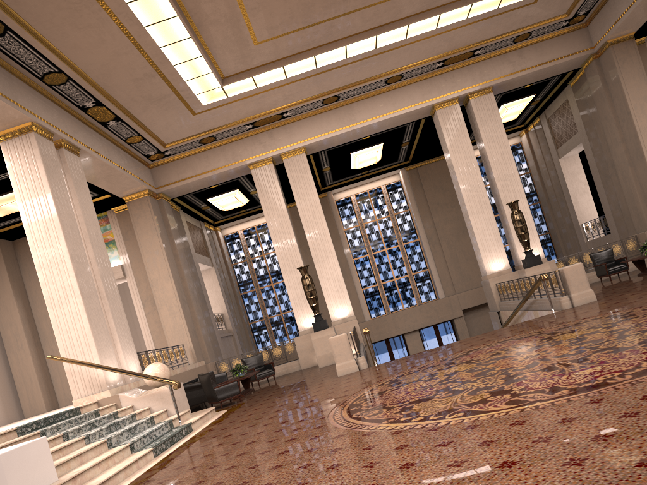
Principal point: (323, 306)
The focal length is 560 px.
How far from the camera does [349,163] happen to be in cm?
2066

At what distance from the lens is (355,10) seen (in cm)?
1210

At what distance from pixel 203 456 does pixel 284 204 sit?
11130mm

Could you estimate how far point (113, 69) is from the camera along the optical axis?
11324 mm

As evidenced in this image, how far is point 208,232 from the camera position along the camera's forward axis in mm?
22523

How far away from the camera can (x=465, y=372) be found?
7.15m

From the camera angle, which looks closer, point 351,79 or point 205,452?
point 205,452

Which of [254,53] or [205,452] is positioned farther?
[254,53]

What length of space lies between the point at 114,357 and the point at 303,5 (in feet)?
26.5

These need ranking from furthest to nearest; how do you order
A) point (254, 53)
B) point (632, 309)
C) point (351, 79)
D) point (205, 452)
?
1. point (351, 79)
2. point (254, 53)
3. point (632, 309)
4. point (205, 452)

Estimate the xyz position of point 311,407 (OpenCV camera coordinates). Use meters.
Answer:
(-0.17, 1.47, 8.15)

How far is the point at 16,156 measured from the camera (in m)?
10.5

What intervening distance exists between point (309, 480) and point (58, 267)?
8.15m

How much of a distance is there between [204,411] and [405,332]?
13.2 meters

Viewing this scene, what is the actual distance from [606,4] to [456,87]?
425 cm

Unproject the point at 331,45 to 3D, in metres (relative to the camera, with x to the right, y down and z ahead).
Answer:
(0.19, -6.21, 13.23)

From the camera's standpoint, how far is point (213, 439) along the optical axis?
789cm

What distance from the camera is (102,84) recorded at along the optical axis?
11.8 metres

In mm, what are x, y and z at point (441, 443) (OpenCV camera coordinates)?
(885, 1032, 4183)

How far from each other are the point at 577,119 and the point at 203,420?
15.9 metres

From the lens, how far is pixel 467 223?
1677 centimetres

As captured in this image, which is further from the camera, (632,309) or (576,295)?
(576,295)

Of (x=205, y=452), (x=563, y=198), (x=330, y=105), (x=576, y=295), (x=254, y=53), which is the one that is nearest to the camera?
(x=205, y=452)
